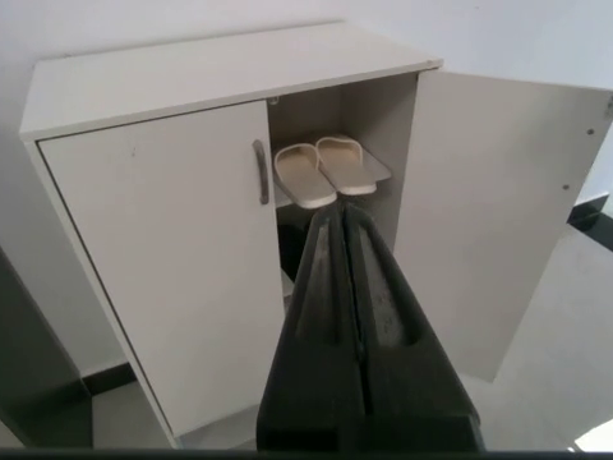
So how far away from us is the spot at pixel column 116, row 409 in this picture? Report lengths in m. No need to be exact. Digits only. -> 1.04
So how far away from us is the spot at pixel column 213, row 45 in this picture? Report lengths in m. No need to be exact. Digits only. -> 0.67
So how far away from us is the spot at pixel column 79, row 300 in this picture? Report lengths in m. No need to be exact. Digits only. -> 0.92
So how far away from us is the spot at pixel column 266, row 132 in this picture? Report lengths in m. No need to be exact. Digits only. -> 0.56
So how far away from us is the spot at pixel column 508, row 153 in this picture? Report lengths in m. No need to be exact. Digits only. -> 0.68
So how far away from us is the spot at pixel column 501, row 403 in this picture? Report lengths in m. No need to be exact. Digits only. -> 1.13
